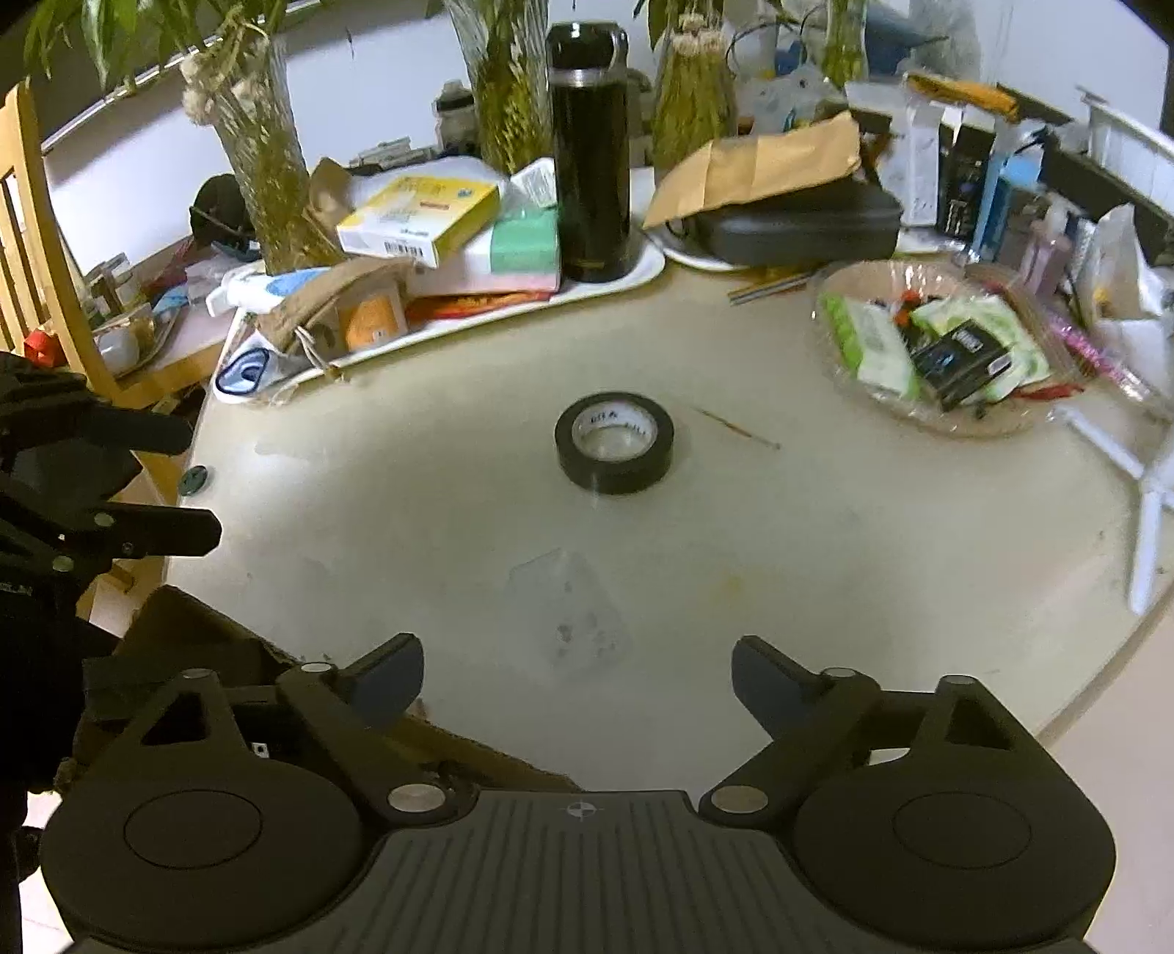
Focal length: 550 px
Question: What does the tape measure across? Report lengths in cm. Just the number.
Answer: 7

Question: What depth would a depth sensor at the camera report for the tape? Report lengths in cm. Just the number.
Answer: 35

